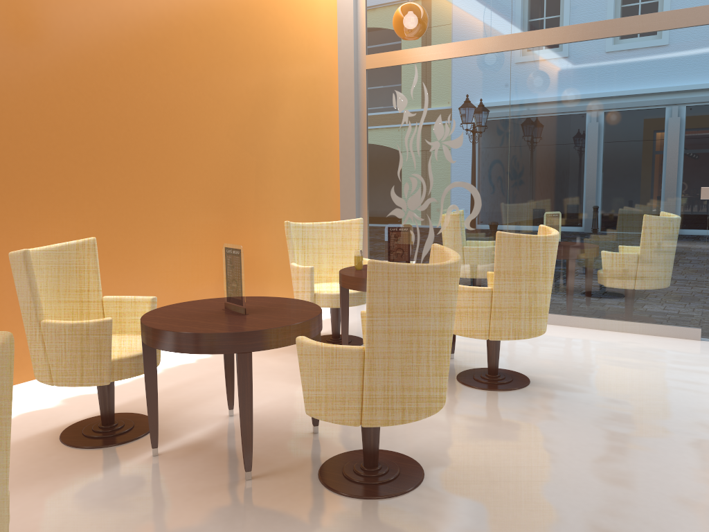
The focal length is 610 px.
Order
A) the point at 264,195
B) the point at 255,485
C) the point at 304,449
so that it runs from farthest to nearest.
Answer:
the point at 264,195
the point at 304,449
the point at 255,485

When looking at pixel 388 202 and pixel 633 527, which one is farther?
pixel 388 202

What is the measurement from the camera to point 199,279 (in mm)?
5018

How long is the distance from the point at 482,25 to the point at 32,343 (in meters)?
4.67

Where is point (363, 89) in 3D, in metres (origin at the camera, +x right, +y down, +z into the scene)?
(0.09, -1.85, 6.45)

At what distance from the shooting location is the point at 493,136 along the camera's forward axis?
577 cm

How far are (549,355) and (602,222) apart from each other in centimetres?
143

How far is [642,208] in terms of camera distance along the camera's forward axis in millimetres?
5154

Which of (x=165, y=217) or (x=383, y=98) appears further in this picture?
(x=383, y=98)

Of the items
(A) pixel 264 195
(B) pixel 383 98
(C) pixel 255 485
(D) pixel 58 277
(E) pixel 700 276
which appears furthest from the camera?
(B) pixel 383 98

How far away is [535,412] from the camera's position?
3.49 m

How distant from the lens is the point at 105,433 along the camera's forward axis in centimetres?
321

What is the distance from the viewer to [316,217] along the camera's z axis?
20.8 ft

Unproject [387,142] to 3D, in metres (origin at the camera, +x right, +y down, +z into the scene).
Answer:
(0.34, -1.28, 6.38)

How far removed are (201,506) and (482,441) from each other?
141cm

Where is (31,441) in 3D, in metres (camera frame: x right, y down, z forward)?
(-1.67, 0.91, 3.17)

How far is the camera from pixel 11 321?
3.74 m

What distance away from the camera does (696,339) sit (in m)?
5.04

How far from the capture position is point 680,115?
493cm

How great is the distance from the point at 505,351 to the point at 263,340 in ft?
8.73

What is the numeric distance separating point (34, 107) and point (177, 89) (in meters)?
1.18

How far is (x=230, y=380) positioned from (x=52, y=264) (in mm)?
1154

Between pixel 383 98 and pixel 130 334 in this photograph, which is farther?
pixel 383 98
